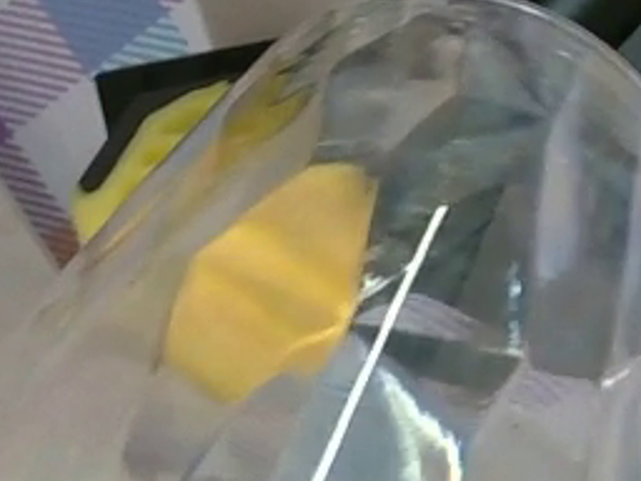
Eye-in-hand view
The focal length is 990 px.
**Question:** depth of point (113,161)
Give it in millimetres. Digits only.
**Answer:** 192

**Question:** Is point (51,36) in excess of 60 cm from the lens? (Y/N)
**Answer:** Y

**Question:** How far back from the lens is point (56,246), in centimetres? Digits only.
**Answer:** 83.3

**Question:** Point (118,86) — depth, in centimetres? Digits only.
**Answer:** 22.7

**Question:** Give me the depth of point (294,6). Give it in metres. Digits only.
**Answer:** 0.216

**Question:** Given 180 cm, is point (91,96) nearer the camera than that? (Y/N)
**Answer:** Y

